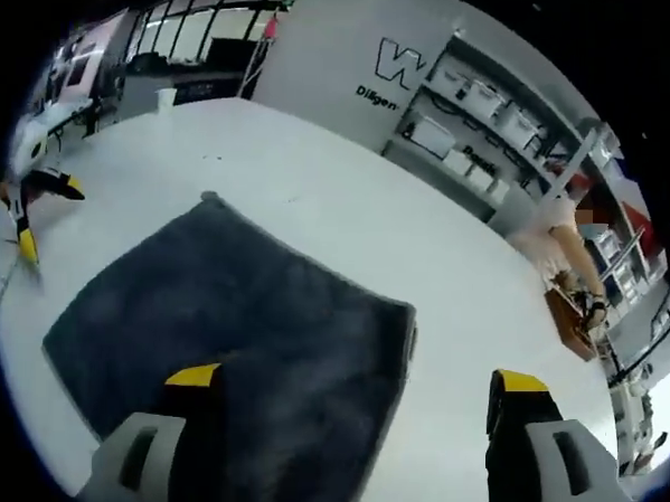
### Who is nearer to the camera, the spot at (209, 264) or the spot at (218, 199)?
the spot at (209, 264)

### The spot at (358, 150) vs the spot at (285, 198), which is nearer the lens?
the spot at (285, 198)

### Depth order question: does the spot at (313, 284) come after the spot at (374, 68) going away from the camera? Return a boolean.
false

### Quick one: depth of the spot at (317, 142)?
71cm

